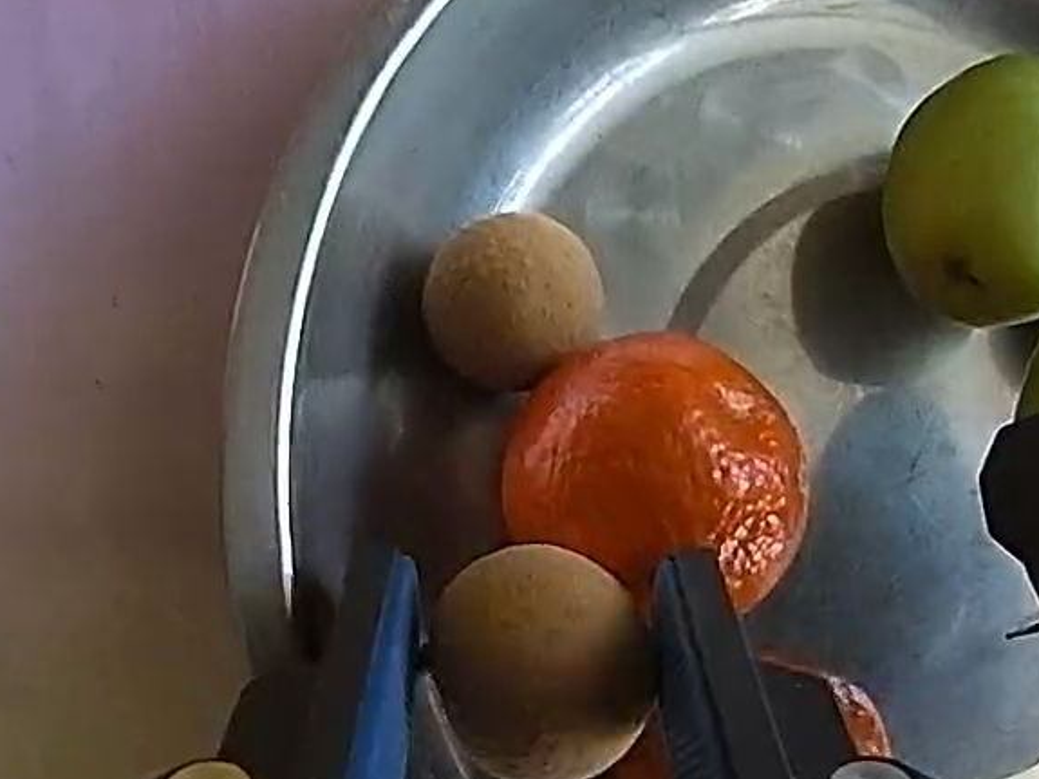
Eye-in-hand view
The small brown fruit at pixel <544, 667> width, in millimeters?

Approximately 23 millimeters.

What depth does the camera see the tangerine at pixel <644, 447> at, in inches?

Its depth is about 5.3 inches.

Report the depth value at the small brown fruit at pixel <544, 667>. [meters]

I'd estimate 0.112 meters.

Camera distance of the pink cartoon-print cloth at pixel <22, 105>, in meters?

I'd say 0.161 meters.

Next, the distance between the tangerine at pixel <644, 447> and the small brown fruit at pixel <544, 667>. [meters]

They're about 0.033 meters apart.

